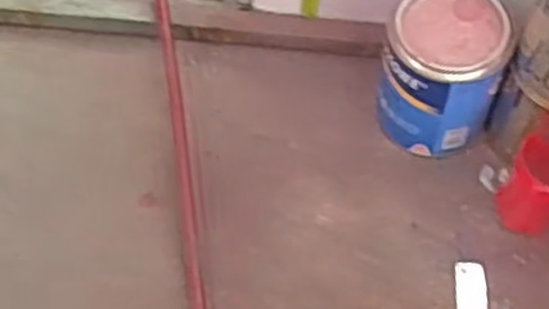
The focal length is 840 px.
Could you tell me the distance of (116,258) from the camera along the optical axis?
0.75 meters

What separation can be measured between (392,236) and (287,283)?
10.6cm

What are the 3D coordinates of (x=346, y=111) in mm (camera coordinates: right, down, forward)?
(70, -42, 814)

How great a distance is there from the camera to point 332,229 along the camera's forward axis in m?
0.76

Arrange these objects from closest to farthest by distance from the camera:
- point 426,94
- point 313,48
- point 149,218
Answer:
point 426,94
point 149,218
point 313,48

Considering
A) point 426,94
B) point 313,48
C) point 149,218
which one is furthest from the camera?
point 313,48

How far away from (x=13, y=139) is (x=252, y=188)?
23.6 centimetres

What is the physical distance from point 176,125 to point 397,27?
0.736 ft

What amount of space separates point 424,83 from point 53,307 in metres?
0.37

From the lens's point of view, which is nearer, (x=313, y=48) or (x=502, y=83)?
(x=502, y=83)

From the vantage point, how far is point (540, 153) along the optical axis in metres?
0.71

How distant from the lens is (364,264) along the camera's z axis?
2.432 ft

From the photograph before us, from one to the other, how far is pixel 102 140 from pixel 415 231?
1.012ft

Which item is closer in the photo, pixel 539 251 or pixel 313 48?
pixel 539 251

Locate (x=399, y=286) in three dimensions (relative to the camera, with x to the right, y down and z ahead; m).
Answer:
(0.110, 0.116, 0.731)

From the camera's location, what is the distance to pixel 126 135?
0.81 m

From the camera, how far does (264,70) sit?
84.0 cm

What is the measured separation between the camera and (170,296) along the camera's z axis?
0.73 metres

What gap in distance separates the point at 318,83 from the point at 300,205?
0.445 feet

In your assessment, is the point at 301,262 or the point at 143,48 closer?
the point at 301,262

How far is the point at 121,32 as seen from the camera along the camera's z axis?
2.804 feet

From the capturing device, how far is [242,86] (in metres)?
0.83

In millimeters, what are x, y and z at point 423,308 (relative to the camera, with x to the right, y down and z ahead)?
(130, 133, 720)
